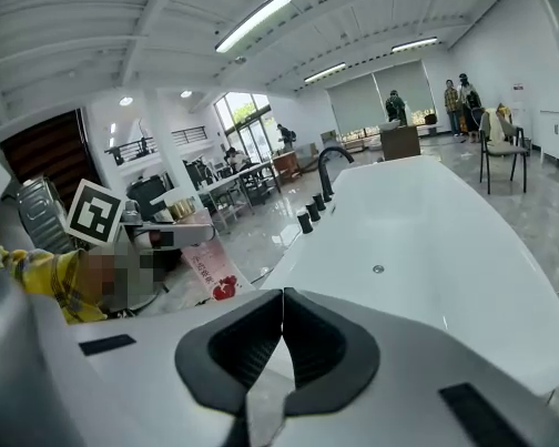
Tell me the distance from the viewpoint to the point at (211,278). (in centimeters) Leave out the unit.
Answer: 25
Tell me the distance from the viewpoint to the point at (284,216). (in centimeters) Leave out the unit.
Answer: 242
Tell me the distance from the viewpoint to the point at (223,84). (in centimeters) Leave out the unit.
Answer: 277
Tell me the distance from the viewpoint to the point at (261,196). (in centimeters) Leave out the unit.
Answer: 345
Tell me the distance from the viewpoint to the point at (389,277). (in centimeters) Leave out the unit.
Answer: 80
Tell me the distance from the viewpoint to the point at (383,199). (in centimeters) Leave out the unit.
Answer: 119
